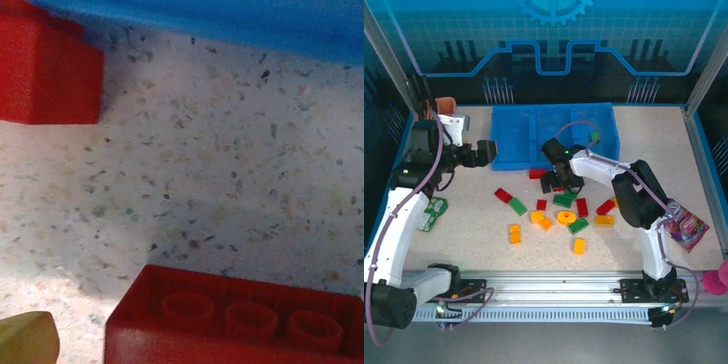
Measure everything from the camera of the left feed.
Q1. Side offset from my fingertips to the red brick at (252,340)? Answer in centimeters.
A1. right by 0.5 cm

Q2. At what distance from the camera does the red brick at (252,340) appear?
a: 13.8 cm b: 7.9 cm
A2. b

